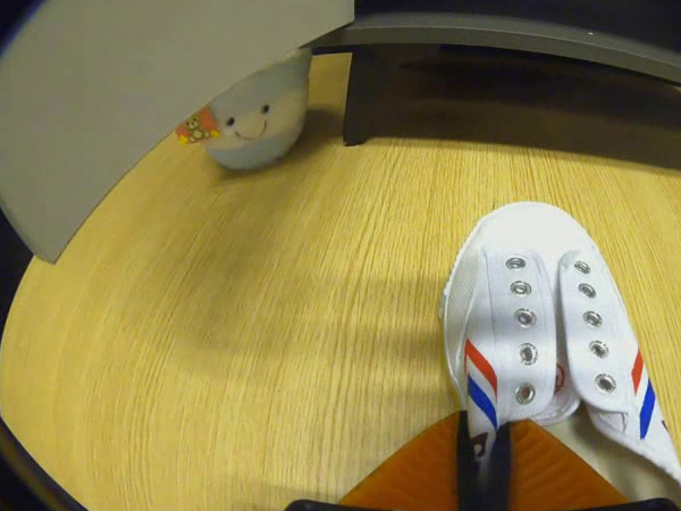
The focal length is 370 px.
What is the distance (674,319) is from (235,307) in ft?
0.880

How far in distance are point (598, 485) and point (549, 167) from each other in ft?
0.847

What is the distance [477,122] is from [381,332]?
23.8 cm

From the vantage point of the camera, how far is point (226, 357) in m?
0.200

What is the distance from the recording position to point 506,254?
14.1 cm

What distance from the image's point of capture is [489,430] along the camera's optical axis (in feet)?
0.338

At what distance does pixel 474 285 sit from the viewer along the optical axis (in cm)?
13.9

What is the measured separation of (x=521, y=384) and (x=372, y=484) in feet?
0.218

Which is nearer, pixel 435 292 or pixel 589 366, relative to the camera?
pixel 589 366

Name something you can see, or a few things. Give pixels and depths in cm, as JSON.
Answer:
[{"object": "wooden floor", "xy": [232, 328], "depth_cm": 21.1}, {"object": "white shoe", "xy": [552, 328], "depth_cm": 11.6}]

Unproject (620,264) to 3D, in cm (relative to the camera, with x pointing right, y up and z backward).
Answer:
(17.0, -0.7, -17.4)

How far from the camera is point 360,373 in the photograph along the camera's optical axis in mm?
176

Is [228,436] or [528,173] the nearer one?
[228,436]

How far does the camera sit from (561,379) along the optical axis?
108 millimetres

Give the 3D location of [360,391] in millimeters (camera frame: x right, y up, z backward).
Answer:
(5, -75, -170)

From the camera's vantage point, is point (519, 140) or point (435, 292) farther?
point (519, 140)

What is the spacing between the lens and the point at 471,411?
0.364ft

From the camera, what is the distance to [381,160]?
280 millimetres
